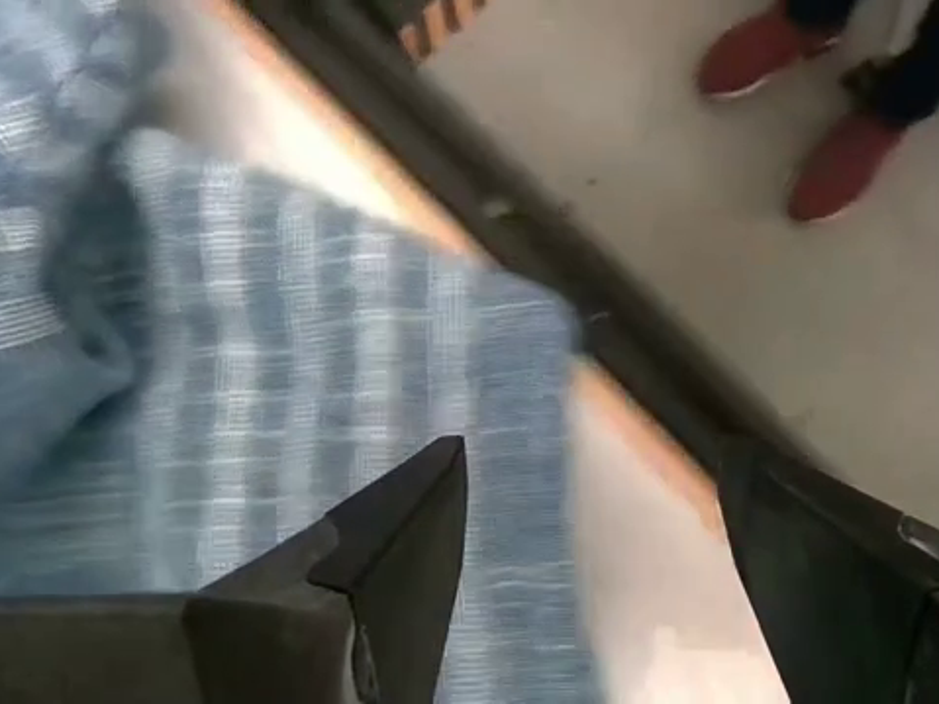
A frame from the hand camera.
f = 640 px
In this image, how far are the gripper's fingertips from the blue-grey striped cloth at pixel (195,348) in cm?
9.8
